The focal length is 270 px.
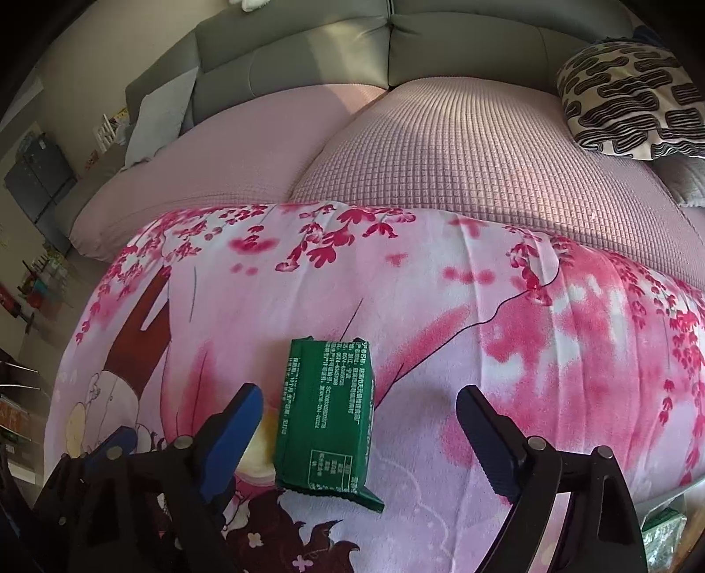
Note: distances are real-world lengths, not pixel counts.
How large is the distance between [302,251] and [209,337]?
88mm

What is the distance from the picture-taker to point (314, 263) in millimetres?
179

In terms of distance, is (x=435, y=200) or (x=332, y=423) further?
(x=435, y=200)

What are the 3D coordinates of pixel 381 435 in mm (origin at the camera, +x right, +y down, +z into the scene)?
(11, 59, 120)

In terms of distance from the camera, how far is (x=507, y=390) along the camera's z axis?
11.6 centimetres

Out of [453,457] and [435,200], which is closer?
[453,457]

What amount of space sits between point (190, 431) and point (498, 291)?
203mm

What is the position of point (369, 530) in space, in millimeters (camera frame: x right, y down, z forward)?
(6, 102, 96)

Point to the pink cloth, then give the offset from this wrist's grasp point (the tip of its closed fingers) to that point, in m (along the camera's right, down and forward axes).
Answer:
[441,318], offset (0.044, -0.033, 0.013)

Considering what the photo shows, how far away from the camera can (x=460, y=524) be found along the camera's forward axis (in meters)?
0.089

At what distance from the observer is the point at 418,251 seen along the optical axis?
0.551 feet

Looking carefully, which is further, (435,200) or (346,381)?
(435,200)

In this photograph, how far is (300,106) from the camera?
1.453 feet

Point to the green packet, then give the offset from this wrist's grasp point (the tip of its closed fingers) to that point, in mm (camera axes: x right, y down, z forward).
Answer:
[324, 423], offset (-15, 11, -21)

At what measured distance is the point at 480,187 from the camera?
200mm

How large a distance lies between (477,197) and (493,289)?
10.1 cm

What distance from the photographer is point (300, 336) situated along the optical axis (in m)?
0.153

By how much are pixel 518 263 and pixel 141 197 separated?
2.284 feet

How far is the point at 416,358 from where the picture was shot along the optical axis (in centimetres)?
13.4
